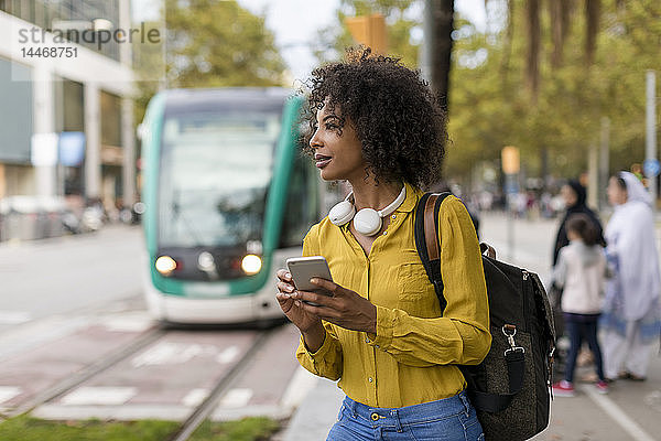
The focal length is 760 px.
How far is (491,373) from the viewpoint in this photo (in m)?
2.06

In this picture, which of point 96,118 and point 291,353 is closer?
point 291,353

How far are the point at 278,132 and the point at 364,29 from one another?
7.72 ft

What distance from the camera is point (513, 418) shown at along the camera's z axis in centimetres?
208

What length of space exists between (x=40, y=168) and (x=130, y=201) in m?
13.8

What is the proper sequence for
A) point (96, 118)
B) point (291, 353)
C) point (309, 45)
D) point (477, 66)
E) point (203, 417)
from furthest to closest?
point (96, 118)
point (477, 66)
point (309, 45)
point (291, 353)
point (203, 417)

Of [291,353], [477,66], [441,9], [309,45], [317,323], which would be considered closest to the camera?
[317,323]

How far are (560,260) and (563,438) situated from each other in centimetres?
163

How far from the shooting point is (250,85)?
28.4 m

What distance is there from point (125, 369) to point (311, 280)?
20.2 feet

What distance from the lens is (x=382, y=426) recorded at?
203 cm

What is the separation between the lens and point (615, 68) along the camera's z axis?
14.3 metres

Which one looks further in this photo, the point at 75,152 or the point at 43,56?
the point at 75,152

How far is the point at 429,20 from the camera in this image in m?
6.82

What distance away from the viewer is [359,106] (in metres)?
2.08

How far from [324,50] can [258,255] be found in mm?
17517

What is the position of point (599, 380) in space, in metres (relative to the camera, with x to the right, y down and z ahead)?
(2.15, 1.28, 6.09)

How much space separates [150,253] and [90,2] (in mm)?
3002

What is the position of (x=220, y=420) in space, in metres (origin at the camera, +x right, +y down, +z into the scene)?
(-0.80, 1.46, 5.57)

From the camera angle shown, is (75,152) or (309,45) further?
(75,152)

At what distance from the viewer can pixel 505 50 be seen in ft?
18.4

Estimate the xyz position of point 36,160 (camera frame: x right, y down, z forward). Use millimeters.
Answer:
(-13887, -2840, 36062)

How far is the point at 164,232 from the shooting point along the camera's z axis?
9.29m
